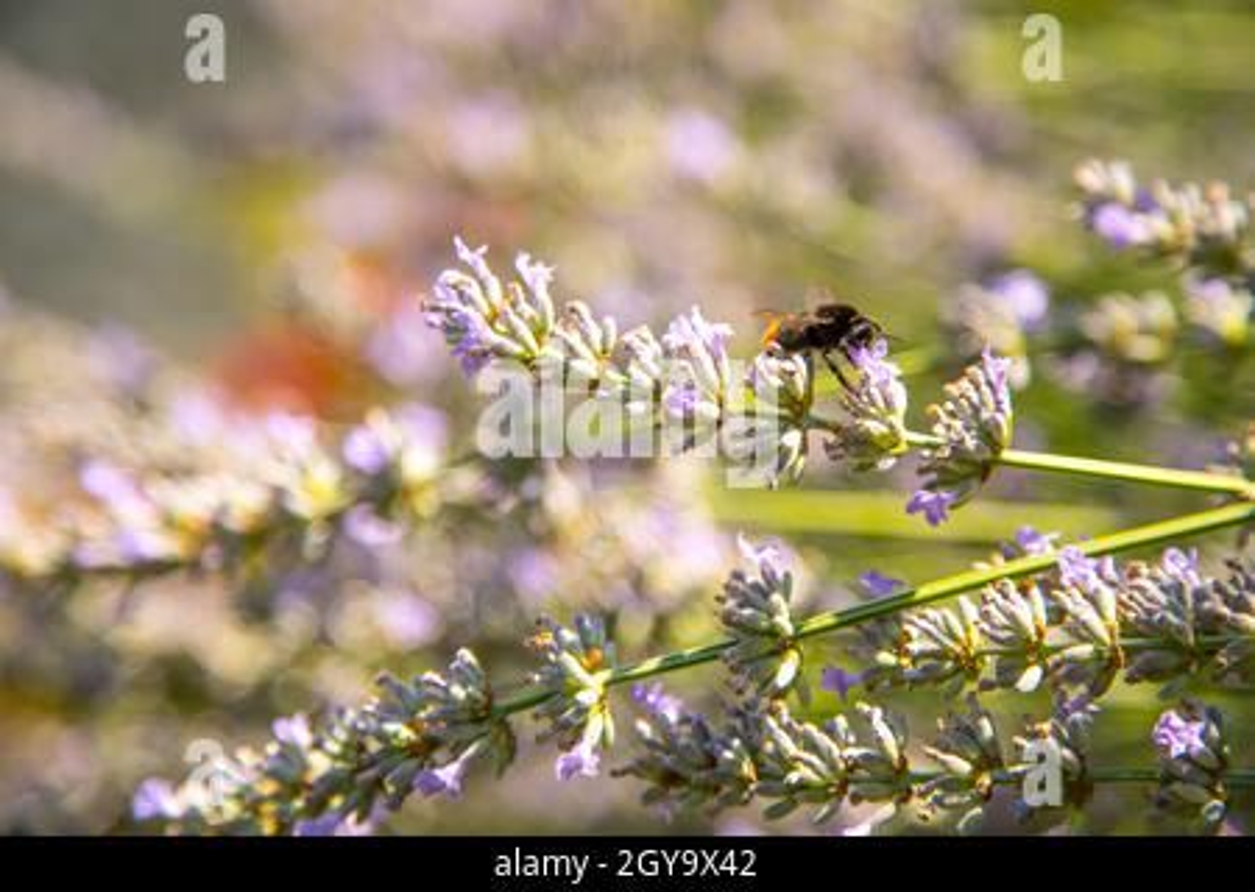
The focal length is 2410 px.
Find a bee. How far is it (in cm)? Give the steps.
Position in the image: (821, 333)
Edges: (765, 330), (888, 335)
Apparent size = √((888 - 765)² + (335 - 330)²) = 123 px
Real size ≈ 1.3 cm
Distance from the camera = focal length · real size / apparent size = 2410 · 1.3 / 123 = 25.5 cm
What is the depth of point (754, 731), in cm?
23.4
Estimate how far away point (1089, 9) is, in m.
0.375
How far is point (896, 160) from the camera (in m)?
0.371
